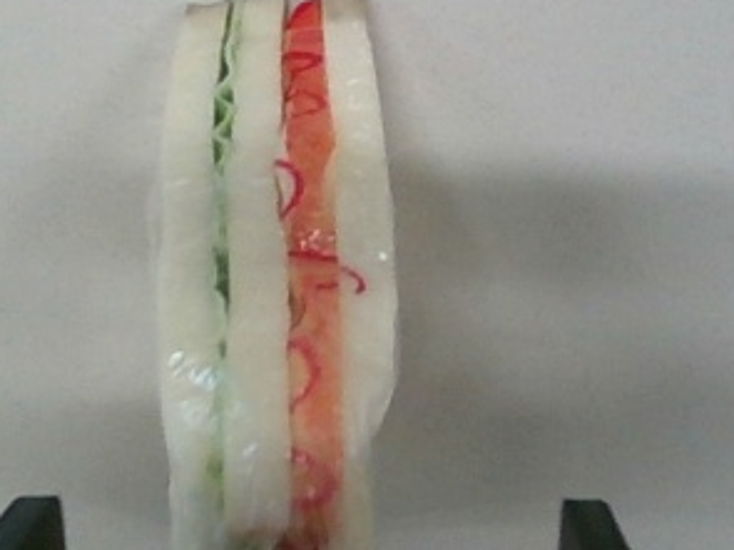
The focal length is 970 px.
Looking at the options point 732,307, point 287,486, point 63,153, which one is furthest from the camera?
point 732,307

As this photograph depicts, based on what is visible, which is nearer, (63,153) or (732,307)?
(63,153)

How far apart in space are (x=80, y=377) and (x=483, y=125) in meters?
0.132

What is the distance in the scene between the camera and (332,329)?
0.629ft

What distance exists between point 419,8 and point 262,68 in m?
0.065

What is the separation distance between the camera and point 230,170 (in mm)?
193

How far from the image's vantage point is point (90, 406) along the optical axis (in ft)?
0.907

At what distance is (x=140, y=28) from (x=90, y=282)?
70 millimetres

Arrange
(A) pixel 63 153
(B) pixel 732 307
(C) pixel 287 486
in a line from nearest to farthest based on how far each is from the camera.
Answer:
1. (C) pixel 287 486
2. (A) pixel 63 153
3. (B) pixel 732 307

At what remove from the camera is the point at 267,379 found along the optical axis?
190mm

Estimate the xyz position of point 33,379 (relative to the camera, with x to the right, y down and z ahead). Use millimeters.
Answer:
(-93, 29, 273)

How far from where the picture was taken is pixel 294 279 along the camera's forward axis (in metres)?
0.192

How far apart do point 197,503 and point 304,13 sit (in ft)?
0.366

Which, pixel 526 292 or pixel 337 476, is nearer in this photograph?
pixel 337 476

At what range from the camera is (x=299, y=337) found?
0.191 m

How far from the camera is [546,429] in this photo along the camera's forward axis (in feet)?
0.940

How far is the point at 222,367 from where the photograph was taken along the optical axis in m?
0.191

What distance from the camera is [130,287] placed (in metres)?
0.268

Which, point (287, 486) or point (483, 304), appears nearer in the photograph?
point (287, 486)

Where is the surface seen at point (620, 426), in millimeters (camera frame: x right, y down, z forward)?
(75, 45, 288)

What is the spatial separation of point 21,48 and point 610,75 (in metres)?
0.157

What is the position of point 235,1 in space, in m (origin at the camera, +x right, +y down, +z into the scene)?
(-0.032, -0.067, 0.234)
